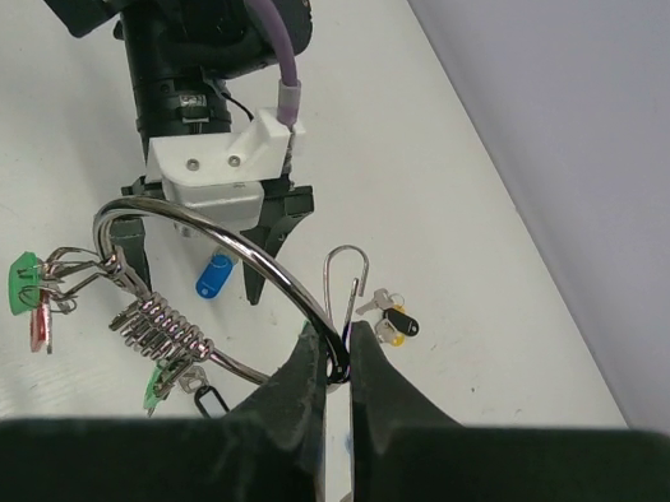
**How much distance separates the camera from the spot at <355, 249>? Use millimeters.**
I'd estimate 581 mm.

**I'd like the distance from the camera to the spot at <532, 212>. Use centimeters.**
78 cm.

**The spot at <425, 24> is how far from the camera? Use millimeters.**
It's roughly 825 mm from the lens.

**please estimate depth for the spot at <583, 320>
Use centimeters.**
I'd say 76 cm.

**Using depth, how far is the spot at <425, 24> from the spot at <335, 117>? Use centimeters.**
roughly 31 cm

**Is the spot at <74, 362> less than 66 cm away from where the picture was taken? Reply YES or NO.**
YES

